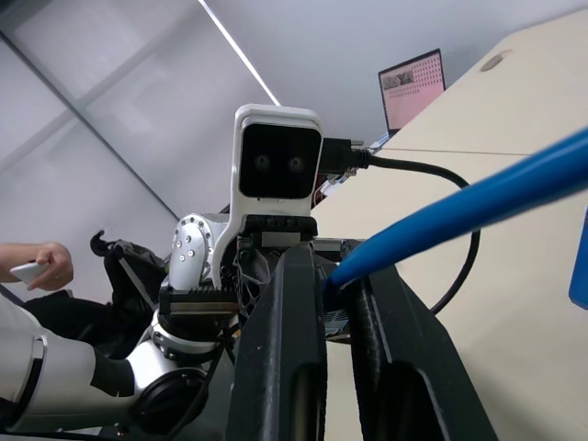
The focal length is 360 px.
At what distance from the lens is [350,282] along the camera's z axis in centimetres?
7.4

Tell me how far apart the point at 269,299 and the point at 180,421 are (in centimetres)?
28.8

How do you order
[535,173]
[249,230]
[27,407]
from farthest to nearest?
[27,407], [249,230], [535,173]

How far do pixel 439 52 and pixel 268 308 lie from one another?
0.98 m

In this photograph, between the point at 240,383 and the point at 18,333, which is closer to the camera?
the point at 240,383

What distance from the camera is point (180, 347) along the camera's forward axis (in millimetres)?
298

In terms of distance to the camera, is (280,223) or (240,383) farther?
(280,223)

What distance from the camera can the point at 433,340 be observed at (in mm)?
62

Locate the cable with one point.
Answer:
(477, 194)

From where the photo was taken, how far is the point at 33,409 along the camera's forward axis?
23.9 centimetres

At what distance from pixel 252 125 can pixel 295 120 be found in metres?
0.02

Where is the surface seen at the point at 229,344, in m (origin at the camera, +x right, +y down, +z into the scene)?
(-0.051, 0.108, 0.313)

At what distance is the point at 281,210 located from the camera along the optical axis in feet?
0.60

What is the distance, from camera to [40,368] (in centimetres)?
24.6

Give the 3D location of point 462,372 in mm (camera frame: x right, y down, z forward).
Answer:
(29, 25, 60)

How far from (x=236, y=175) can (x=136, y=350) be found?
0.23m

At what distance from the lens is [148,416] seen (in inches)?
11.44

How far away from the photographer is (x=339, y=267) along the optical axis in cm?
7.4
